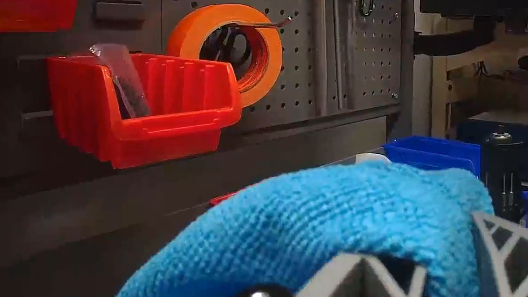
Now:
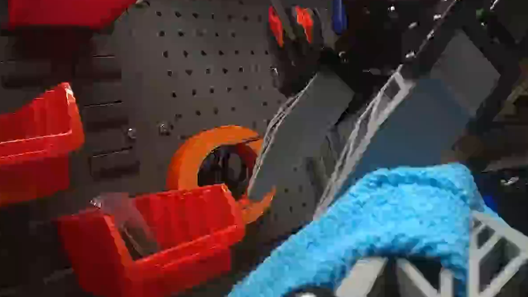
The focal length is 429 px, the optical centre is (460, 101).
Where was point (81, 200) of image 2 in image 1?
[79, 44]
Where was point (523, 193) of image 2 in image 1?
[510, 150]
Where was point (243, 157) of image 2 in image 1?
[250, 41]
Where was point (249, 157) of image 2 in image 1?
[256, 42]
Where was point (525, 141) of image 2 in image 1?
[521, 101]
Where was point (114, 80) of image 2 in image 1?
out of view
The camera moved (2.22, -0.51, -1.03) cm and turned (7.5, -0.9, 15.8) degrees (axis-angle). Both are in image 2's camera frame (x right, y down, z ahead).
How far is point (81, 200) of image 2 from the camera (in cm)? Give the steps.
In image 1: (79, 44)
Lens distortion: too large to triangulate
Estimated depth ≈ 35.8 cm
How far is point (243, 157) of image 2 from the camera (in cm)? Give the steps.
In image 1: (250, 41)
Lens distortion: too large to triangulate
Estimated depth ≈ 49.9 cm
